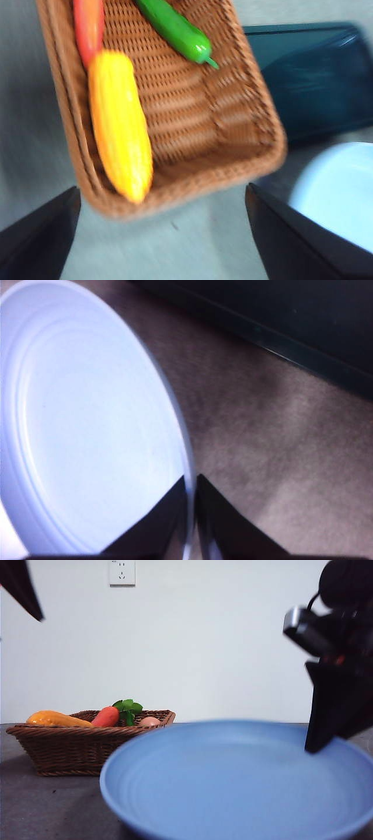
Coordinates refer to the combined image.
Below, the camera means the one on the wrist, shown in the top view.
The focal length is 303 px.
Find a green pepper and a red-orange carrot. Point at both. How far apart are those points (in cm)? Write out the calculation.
Green pepper: at (166, 17), depth ≈ 33.4 cm
Red-orange carrot: at (87, 6), depth ≈ 29.3 cm
Difference across the image ≈ 7.6 cm
Depth difference = 33.4 - 29.3 = 4.1 cm
Distance = √(difference across the image² + depth difference²) = √(7.6² + 4.1²) = 8.6 cm
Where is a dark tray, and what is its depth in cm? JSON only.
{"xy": [309, 75], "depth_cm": 41.6}
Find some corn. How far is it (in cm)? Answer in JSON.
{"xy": [119, 123], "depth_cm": 24.7}
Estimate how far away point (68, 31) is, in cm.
28.9
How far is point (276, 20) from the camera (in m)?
0.435
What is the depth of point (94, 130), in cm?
25.3
